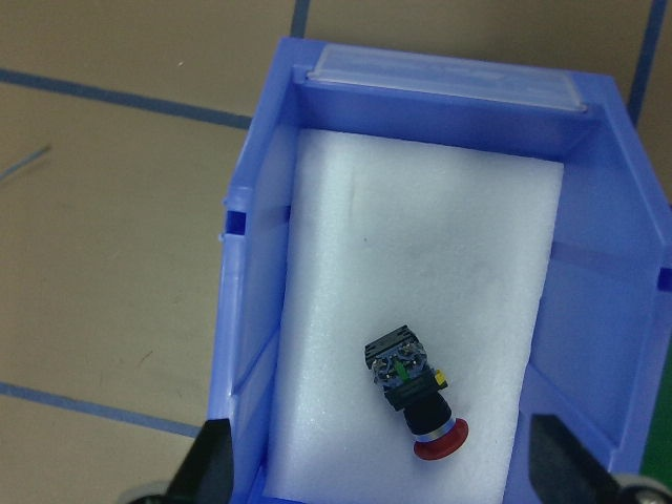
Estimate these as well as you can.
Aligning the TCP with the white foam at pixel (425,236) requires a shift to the right.
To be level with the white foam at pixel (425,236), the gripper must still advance 6.6 in.
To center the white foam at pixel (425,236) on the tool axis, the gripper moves 1.7 in right and 2.0 in up.
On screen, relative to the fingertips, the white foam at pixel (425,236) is higher.
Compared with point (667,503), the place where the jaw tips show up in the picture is higher.
